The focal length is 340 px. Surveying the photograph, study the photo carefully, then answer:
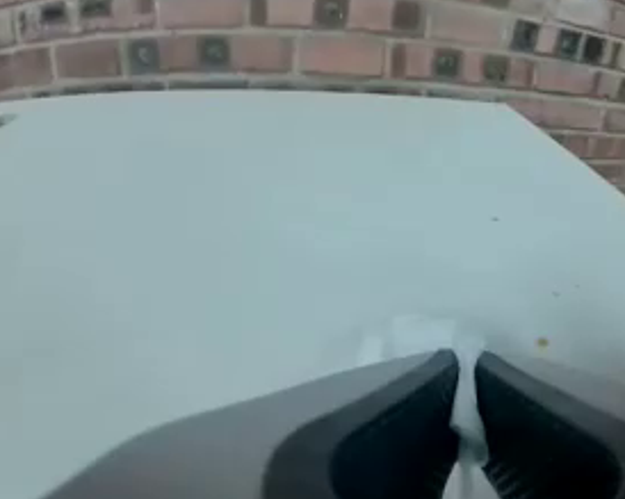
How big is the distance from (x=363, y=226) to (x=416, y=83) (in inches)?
12.90

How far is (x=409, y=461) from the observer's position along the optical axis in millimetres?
79

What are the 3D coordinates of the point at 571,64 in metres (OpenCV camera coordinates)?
(0.390, -0.292, 0.381)

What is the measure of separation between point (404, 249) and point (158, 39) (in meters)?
0.441

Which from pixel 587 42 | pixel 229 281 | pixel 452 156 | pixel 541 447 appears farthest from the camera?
pixel 587 42

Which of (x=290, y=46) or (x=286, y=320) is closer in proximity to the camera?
(x=286, y=320)

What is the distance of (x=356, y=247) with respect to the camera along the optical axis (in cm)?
20.3

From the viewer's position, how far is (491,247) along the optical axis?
0.190 metres

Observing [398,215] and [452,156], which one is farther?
[452,156]

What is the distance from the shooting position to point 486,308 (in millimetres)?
157

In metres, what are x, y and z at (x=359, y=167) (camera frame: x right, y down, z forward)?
(0.035, -0.066, 0.276)

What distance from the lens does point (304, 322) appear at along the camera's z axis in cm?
16.7

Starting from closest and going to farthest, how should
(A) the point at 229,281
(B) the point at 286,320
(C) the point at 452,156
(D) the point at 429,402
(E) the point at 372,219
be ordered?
(D) the point at 429,402 → (B) the point at 286,320 → (A) the point at 229,281 → (E) the point at 372,219 → (C) the point at 452,156

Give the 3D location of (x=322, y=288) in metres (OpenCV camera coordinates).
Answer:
(0.005, 0.019, 0.181)

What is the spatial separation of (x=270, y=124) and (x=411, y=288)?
0.250 metres

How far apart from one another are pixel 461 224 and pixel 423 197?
0.040 m

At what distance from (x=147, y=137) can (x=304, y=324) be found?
0.881 feet

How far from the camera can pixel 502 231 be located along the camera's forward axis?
0.200 metres

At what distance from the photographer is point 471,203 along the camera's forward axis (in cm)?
22.7

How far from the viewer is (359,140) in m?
0.319

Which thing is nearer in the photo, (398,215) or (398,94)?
(398,215)

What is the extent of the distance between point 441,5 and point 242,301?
432mm

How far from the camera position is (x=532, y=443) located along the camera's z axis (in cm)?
6.5
